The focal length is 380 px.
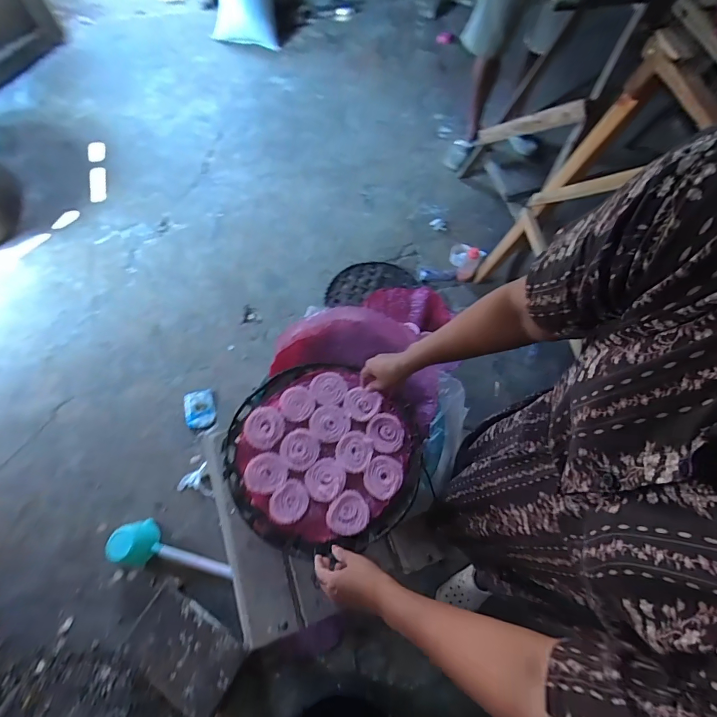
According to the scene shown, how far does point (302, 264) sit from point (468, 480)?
1.17 metres

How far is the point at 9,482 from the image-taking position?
1.28 metres

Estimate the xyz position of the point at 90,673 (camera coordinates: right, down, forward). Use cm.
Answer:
(-80.5, 94.4, 113.7)

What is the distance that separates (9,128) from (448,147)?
190.7cm

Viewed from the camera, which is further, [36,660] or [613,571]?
[36,660]

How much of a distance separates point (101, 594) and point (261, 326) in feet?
3.35

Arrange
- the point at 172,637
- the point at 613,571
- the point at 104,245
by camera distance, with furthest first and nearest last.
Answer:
the point at 104,245 > the point at 172,637 > the point at 613,571

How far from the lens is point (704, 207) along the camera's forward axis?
0.683 ft

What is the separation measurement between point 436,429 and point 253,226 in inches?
48.98

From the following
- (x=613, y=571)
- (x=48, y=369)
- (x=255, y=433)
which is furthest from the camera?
(x=48, y=369)

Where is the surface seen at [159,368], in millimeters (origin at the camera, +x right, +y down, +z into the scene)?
(-747, 38, 1425)

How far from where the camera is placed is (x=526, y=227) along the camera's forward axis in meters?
1.17

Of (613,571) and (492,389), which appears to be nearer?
(613,571)

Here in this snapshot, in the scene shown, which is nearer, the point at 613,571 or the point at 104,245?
the point at 613,571

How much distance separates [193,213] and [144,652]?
160.5 centimetres

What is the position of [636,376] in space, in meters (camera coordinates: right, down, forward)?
(0.202, 0.013, 0.276)

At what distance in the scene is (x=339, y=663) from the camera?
1.15 m

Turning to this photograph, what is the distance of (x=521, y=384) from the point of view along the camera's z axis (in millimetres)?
1426

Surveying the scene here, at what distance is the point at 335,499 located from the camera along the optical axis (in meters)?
0.75

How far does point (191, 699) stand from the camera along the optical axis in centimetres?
101.2

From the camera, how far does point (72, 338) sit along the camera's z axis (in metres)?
1.50

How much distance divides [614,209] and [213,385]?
1393 mm

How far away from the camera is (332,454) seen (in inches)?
31.57
